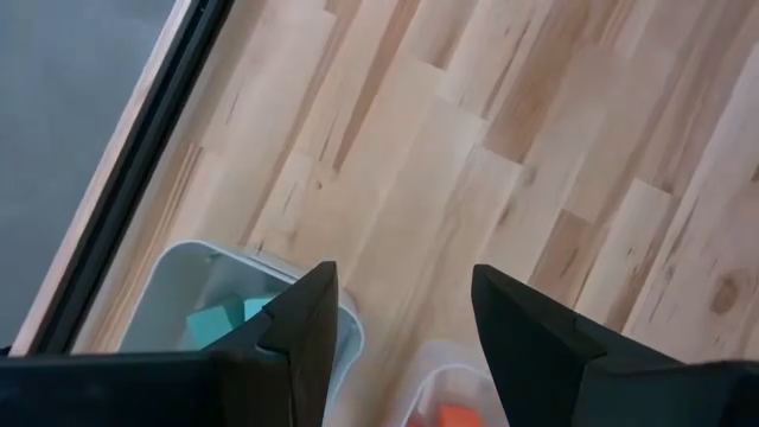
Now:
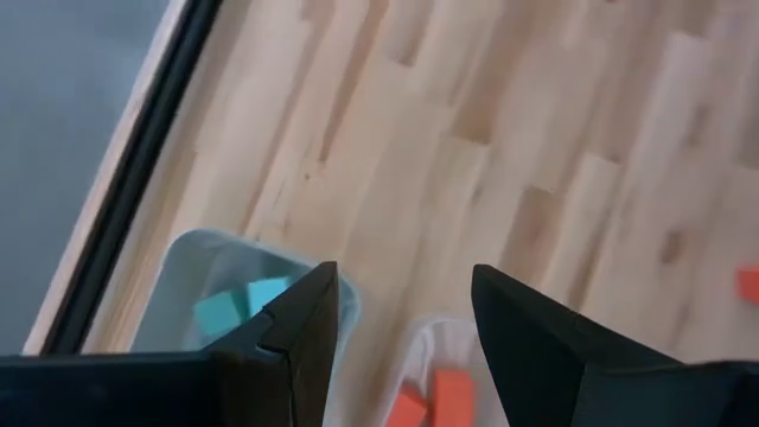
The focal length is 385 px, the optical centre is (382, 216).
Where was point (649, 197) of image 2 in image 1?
[704, 234]
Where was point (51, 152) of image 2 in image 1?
[78, 127]
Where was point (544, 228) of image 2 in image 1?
[579, 260]
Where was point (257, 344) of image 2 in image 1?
on the gripper
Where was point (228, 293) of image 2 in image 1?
[222, 308]
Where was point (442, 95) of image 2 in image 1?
[476, 103]
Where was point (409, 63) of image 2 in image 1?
[441, 65]
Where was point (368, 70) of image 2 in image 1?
[394, 70]
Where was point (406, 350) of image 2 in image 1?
[413, 381]
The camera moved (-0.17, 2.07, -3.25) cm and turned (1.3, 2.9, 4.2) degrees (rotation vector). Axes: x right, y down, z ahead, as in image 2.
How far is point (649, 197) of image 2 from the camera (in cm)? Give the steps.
Match in image 1: (704, 234)
Lens distortion: small
With the camera's turn undone = (704, 234) rotated by (-1.3, -2.9, -4.2) degrees = (673, 220)
Disparity in x = 673 - 649 = 24 px
Pixels from centre = 673 - 382 = 291 px
Depth = (focal length × move right - pixels from centre × move ahead) / disparity = (385 × (-0.17) - 291 × (-3.25)) / 24 = (-65.45 - (-945.75)) / 24 = 880.3 / 24 = 36.7 cm
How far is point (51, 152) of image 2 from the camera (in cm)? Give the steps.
Match in image 1: (78, 127)
Lens distortion: small
With the camera's turn undone = (78, 127) rotated by (-1.3, -2.9, -4.2) degrees = (41, 157)
Disparity in x = 41 - 51 = -10 px
Pixels from centre = 41 - 382 = -341 px
Depth = (focal length × move right - pixels from centre × move ahead) / disparity = (385 × (-0.17) - (-341) × (-3.25)) / (-10) = (-65.45 - 1108.25) / (-10) = -1173.7 / (-10) = 117.4 cm
